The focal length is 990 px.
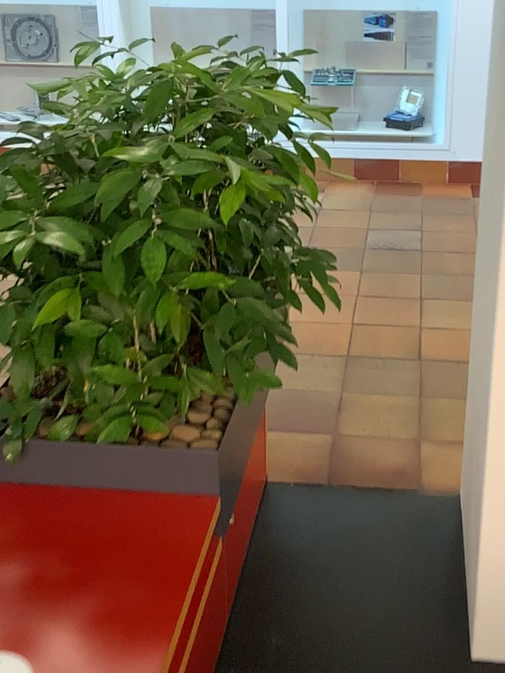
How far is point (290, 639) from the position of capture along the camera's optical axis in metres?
2.20

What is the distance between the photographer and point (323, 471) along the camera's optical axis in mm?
2768

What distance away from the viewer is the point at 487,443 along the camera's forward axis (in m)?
1.87

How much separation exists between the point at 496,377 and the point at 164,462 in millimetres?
642

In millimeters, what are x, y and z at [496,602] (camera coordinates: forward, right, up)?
(2043, 495, -537)

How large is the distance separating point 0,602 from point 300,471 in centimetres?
122

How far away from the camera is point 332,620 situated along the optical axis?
2.25 meters

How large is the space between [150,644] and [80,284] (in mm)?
640

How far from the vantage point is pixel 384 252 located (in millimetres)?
4169

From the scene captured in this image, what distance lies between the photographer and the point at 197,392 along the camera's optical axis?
2.01 meters

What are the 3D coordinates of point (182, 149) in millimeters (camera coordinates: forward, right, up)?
(1785, -126, 339)

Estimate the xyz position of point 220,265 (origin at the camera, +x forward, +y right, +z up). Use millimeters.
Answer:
(2205, -70, 157)

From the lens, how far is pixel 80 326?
180 cm

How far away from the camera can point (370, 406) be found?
3.04 m

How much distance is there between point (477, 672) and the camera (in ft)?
6.87
